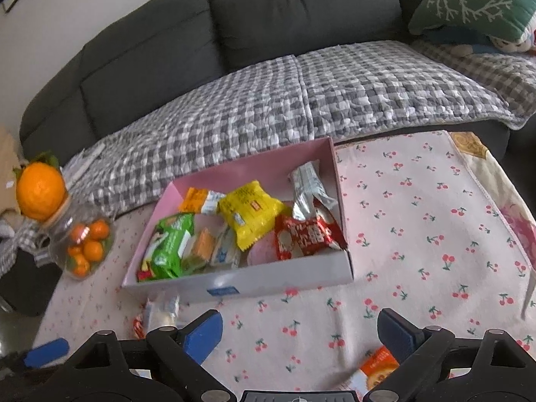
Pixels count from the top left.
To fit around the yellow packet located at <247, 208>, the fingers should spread 5 cm.
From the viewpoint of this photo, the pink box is 38 cm away.
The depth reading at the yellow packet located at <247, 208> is 29 cm.
